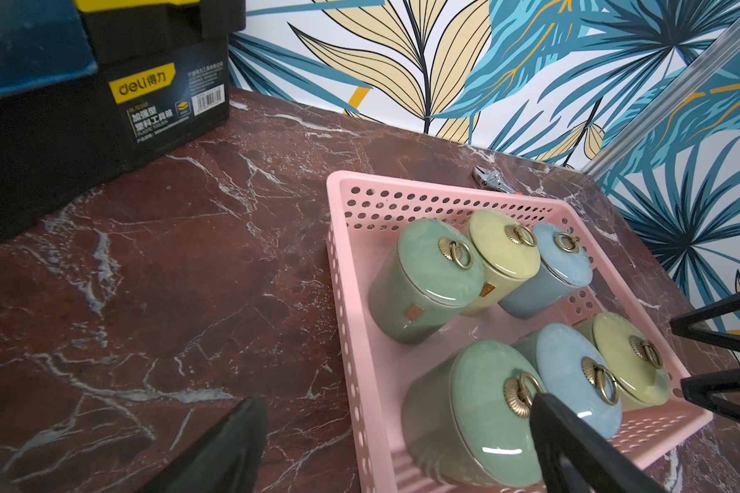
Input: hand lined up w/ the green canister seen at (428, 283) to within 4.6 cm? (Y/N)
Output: Y
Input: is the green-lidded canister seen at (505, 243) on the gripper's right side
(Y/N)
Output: Y
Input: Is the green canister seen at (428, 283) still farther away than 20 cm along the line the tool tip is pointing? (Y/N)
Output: N
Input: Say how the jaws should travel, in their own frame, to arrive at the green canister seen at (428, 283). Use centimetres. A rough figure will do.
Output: right 2 / down 3 / forward 11
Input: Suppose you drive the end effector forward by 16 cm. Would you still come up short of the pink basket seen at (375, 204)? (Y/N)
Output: Y
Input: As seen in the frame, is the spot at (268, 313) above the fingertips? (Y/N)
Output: Y
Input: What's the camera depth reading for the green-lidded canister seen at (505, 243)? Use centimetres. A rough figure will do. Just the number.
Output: 26
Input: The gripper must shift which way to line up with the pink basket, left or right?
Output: left
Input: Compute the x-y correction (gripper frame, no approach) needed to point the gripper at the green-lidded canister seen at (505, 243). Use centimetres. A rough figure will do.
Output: right 10 / down 3
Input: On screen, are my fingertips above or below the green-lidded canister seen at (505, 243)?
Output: below
